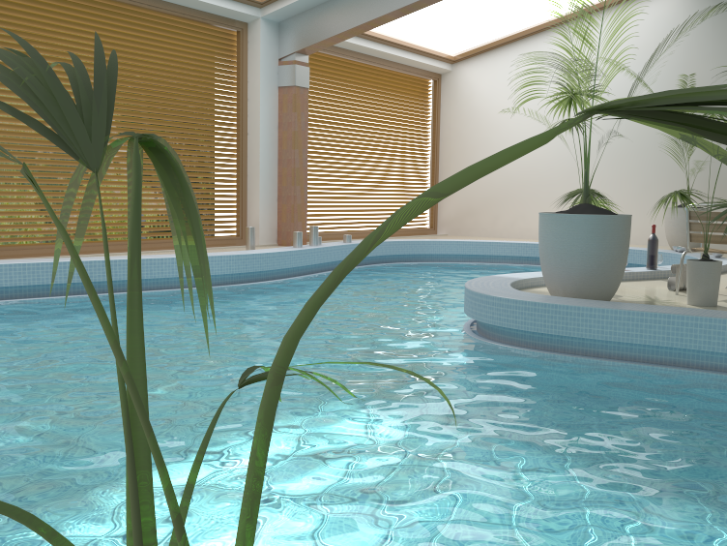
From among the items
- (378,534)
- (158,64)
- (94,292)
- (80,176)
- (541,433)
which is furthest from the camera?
(158,64)

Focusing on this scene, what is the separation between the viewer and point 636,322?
520 cm

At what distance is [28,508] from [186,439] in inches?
33.6

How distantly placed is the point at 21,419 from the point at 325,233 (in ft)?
32.0

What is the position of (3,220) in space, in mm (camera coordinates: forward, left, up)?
(9179, 3788, 553)

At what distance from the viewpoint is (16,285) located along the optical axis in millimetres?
7723

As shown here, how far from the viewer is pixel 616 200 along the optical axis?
1434 centimetres

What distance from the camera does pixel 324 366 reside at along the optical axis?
16.5 feet

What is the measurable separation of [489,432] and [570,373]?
56.3 inches

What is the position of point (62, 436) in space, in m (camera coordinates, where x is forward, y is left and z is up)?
(3.55, 1.23, -0.67)

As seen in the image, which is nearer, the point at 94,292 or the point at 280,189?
the point at 94,292

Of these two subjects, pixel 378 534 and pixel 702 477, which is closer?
pixel 378 534

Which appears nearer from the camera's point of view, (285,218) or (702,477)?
(702,477)

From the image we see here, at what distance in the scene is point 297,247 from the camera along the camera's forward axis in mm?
10457

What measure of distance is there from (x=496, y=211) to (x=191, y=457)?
1284 cm

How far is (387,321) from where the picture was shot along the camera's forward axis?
269 inches

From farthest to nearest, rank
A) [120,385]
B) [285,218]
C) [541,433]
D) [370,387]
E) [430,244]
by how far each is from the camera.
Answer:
[430,244], [285,218], [370,387], [541,433], [120,385]

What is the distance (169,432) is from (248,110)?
8.66m

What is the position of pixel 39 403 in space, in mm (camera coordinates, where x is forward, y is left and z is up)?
(4084, 1524, -612)

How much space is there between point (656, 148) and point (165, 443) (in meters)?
12.2

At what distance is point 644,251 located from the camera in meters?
11.5

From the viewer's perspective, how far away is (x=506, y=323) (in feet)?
18.9

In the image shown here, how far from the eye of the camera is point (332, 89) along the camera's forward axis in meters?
13.8
